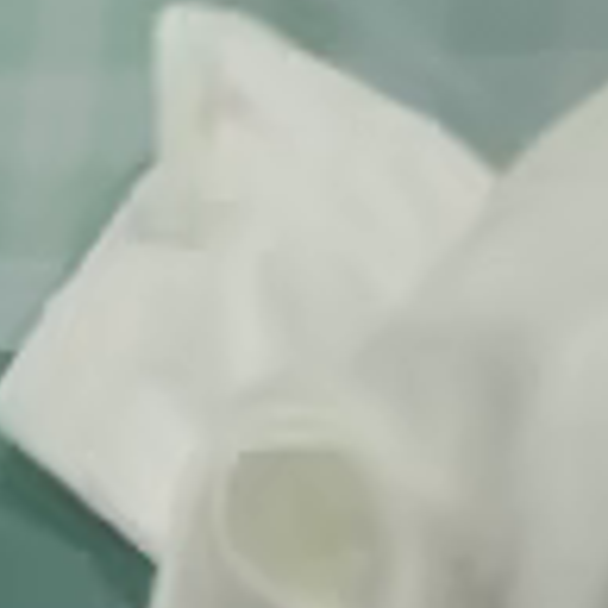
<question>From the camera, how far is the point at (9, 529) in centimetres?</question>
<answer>56.7</answer>
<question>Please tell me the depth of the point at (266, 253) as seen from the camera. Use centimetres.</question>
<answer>51.6</answer>
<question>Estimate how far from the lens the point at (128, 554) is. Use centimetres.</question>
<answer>52.8</answer>
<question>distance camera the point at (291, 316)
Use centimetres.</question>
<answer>50.1</answer>
